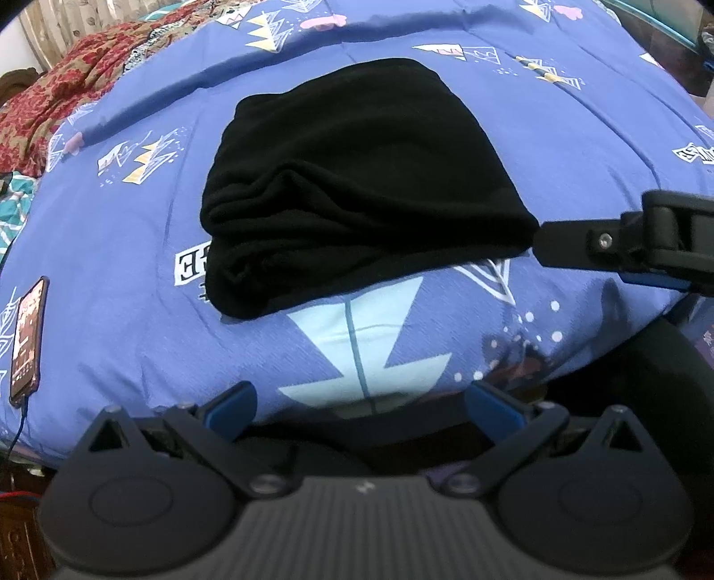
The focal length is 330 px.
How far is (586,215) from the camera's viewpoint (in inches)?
8.57

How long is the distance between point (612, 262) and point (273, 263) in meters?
0.17

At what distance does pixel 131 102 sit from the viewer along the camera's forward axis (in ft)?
1.45

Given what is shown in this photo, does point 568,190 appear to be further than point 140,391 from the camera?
Yes

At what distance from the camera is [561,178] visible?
240 millimetres

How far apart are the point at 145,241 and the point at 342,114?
0.713ft

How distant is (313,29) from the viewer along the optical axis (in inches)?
16.93

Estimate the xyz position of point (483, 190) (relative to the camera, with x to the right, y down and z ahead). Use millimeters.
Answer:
(76, -74, 195)

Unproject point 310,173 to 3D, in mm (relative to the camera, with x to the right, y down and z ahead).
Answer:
(-31, -75, 176)

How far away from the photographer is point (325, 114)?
0.670 ft

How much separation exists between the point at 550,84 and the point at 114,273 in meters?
0.58

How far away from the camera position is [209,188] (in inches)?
7.74

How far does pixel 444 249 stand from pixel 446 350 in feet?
0.20

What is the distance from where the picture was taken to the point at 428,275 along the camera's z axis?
206 mm

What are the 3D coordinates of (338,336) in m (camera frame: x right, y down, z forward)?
(-0.015, 0.017, 0.191)

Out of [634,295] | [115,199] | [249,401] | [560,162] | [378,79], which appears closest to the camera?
[249,401]

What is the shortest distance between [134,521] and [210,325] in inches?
7.19

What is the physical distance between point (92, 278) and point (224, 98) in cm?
34.5

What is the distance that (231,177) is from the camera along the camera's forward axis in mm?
193

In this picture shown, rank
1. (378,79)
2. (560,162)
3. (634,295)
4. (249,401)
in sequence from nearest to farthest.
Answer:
(249,401), (634,295), (378,79), (560,162)

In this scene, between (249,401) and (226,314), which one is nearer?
(249,401)

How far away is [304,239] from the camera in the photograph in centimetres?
18.4

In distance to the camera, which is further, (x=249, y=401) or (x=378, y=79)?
(x=378, y=79)
